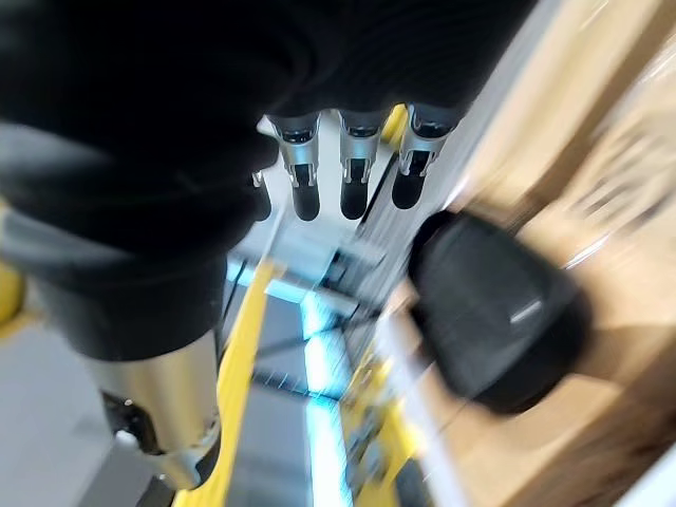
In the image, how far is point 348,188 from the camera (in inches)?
6.28

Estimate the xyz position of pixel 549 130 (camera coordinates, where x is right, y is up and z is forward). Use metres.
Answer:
(0.196, 0.121, 0.281)

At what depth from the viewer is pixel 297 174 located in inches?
5.25

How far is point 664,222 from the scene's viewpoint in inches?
6.47

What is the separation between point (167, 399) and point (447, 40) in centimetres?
9.4

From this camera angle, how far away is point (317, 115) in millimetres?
109

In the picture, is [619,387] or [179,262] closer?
[179,262]

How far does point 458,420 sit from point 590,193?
0.18m

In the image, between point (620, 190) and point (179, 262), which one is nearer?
point (179, 262)

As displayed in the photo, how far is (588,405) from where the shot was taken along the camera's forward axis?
0.17 m

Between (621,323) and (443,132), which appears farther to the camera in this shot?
(621,323)

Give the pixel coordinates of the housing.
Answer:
(498, 307)

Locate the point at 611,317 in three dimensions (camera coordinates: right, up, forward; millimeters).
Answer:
(153, -27, 171)

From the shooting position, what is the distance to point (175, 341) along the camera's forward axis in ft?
0.23

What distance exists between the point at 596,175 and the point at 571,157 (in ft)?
0.17

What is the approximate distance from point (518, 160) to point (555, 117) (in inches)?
1.69

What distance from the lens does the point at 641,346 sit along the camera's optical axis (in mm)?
157

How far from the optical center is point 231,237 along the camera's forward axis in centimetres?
6.5
